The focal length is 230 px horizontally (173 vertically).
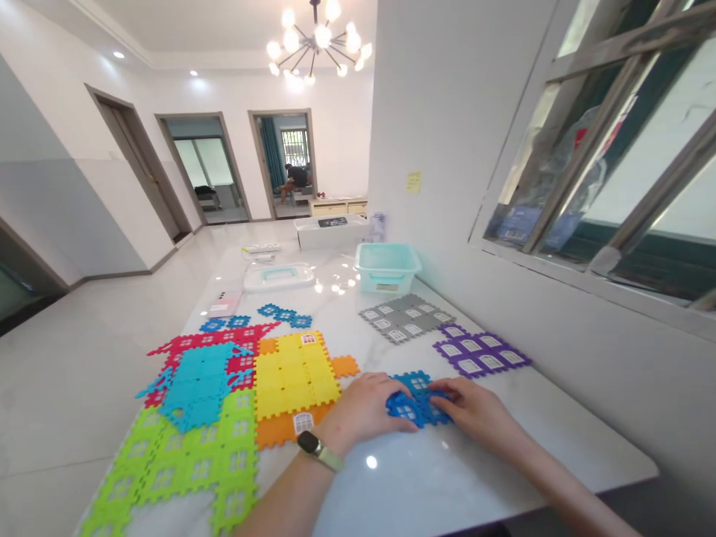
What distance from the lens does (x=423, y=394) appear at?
416 mm

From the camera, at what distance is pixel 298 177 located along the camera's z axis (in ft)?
17.74

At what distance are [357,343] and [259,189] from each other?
4123 mm

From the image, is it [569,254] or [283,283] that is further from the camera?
[283,283]

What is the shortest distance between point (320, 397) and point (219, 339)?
0.981 ft

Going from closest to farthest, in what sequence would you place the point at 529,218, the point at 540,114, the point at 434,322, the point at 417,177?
the point at 540,114, the point at 529,218, the point at 434,322, the point at 417,177

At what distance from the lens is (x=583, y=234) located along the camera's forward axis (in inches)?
19.77

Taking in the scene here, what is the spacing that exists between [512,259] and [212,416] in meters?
0.65

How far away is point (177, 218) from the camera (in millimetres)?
3216

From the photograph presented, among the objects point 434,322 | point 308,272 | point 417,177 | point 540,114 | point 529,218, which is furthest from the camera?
point 308,272

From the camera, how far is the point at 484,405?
0.35 m

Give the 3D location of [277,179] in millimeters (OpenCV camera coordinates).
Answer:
(-2386, -3433, 6433)

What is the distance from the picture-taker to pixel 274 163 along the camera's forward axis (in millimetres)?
6132

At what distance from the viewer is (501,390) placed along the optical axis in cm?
44.6

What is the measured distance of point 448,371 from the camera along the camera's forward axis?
46.8 centimetres

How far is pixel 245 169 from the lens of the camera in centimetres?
342.8

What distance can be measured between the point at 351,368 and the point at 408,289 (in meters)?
0.35

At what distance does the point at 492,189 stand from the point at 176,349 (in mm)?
816

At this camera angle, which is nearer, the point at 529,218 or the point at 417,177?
the point at 529,218

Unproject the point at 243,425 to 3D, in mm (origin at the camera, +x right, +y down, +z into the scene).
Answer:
(-182, 328, 342)

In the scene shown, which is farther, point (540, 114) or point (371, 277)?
point (371, 277)

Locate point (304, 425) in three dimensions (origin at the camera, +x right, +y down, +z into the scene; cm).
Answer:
(-8.5, 32.2, 35.2)

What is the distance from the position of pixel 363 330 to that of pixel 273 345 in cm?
21.3
